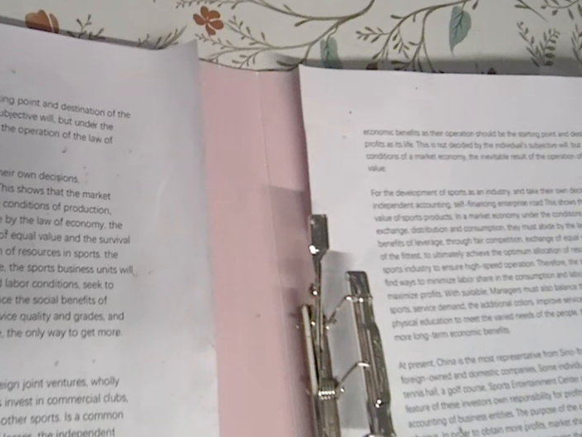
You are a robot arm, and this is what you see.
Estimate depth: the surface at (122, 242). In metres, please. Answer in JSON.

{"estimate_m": 0.213}

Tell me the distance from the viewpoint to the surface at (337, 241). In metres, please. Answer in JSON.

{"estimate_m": 0.264}

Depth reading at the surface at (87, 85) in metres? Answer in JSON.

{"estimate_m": 0.215}

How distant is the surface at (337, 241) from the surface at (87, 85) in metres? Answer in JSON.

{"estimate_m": 0.127}

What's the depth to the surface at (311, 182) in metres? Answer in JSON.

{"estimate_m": 0.263}

